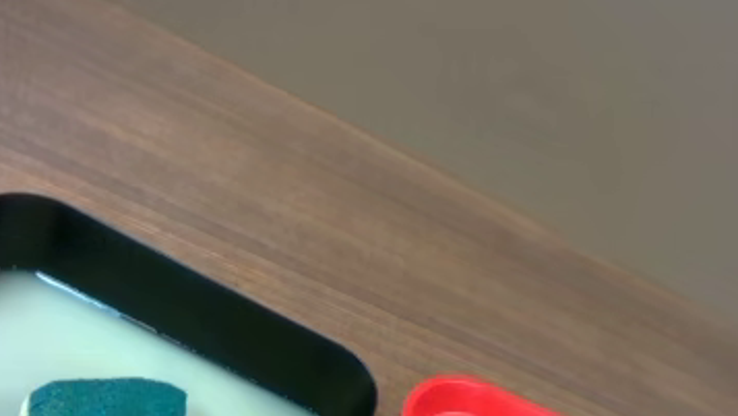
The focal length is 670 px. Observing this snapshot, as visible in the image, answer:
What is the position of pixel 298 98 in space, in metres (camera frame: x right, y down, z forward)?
(-0.062, -0.098, 0.618)

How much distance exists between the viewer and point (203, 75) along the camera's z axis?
57.5 centimetres

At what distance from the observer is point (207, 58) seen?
0.606 metres

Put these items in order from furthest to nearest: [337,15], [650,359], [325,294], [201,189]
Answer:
[337,15] → [650,359] → [201,189] → [325,294]

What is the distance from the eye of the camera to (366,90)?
1.973ft

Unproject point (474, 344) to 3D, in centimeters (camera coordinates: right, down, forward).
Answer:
(6.8, 8.8, 42.5)

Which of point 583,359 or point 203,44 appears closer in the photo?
point 583,359

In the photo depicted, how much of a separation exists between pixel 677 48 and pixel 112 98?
0.436 meters

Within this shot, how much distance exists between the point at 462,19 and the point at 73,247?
0.366m

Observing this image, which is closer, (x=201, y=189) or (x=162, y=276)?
(x=162, y=276)

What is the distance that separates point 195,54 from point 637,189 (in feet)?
1.347

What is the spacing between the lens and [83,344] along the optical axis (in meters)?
0.301

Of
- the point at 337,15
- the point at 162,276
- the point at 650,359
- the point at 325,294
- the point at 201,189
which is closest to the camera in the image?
the point at 162,276

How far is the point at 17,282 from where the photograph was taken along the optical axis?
1.031ft

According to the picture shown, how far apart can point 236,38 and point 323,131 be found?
11.4cm

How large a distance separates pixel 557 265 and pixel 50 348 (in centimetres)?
40.2

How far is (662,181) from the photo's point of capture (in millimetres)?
583

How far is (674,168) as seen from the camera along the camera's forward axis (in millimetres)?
576

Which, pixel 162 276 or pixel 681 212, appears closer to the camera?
pixel 162 276

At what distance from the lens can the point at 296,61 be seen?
0.603m

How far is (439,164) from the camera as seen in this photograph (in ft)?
2.033

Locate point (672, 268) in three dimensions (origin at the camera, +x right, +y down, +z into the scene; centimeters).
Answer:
(29.3, 5.8, 61.9)

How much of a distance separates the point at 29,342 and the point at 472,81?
404 millimetres
